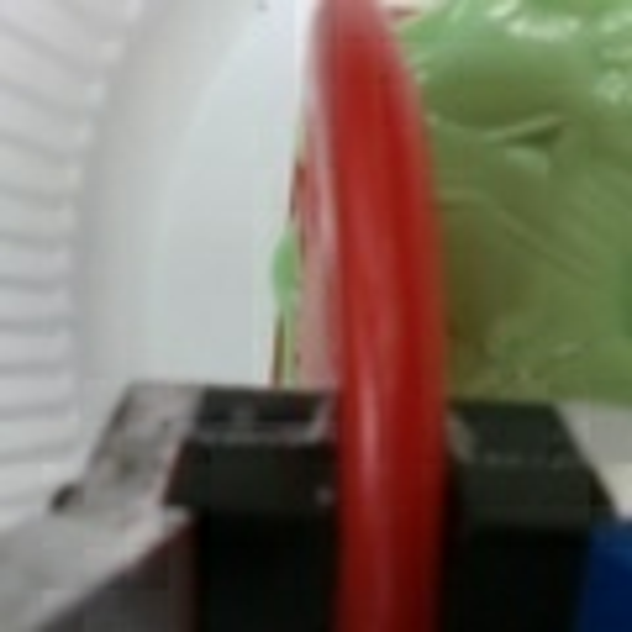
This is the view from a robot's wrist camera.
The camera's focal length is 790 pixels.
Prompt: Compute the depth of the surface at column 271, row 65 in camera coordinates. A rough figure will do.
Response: 12 cm

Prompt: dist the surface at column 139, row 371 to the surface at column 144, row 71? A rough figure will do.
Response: 5 cm

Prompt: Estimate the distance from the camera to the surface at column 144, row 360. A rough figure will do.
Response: 14 cm

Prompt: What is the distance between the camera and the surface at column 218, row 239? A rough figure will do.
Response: 14 cm

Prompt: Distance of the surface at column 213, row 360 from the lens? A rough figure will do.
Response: 14 cm

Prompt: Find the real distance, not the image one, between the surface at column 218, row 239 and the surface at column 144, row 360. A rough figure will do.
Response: 3 cm

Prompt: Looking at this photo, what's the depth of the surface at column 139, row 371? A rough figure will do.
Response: 14 cm

